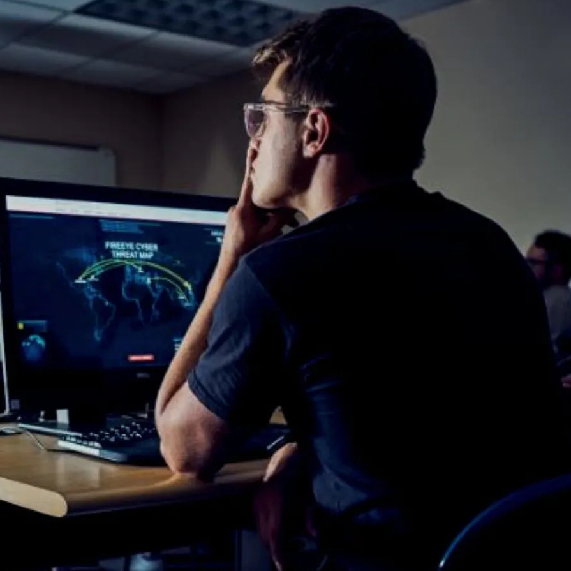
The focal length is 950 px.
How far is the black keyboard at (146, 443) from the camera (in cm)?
139.7
